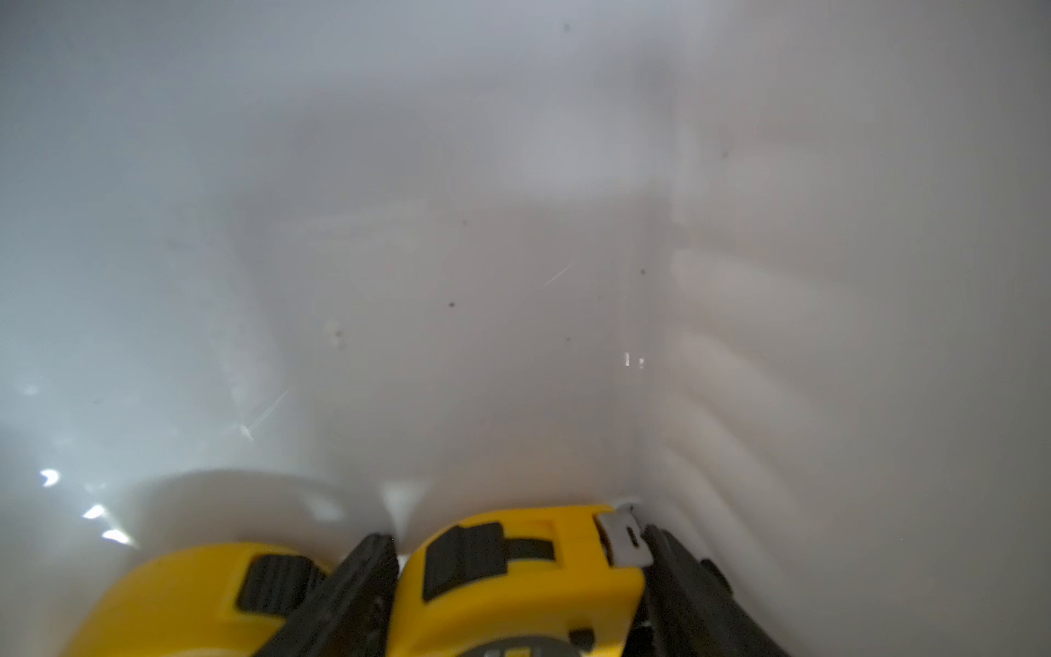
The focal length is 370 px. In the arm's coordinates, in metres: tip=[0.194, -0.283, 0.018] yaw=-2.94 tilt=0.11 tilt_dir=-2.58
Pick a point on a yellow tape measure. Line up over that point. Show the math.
Yellow tape measure: at (524, 580)
Spot straight below the gripper: (520, 551)
Gap right in the image ≈ -0.001 m
Gap up in the image ≈ 0.015 m (measured in the arm's xy plane; from this camera angle, the point appears below the landing spot)
Image right, in the arm's axes = (cos(yaw), sin(yaw)) = (cos(-2.94), sin(-2.94)) = (-0.980, -0.200)
Image up, in the arm's axes = (-sin(yaw), cos(yaw)) = (0.200, -0.980)
Move = gap right * image right + gap up * image up = -0.001 * (-0.980, -0.200) + 0.015 * (0.200, -0.980) = (0.004, -0.014) m
Goal = tip + move = (0.194, -0.283) + (0.004, -0.014) = (0.198, -0.297) m
Distance to move = sqrt(0.004^2 + (-0.014)^2) = 0.015 m
Lined up before the move (within 0.02 m)? 0.015 < 0.02, so yes
